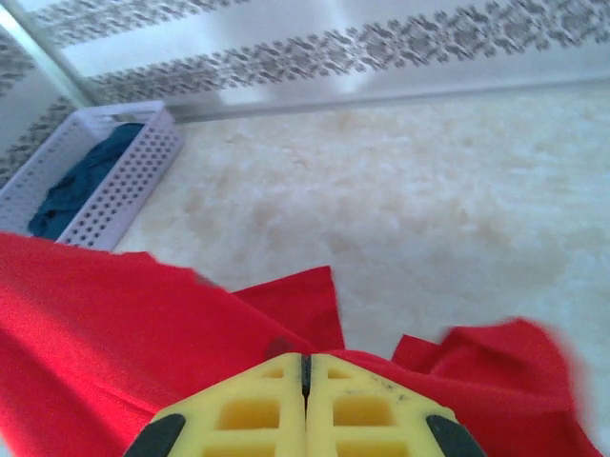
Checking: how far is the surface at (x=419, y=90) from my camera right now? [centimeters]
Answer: 55.7 cm
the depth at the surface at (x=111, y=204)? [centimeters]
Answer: 56.1 cm
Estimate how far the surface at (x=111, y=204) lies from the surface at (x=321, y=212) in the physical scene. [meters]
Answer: 0.324 m
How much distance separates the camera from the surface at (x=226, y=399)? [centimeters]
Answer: 7.0 cm
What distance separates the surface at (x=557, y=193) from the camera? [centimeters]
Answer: 38.7 cm
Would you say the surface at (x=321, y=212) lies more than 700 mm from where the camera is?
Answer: no
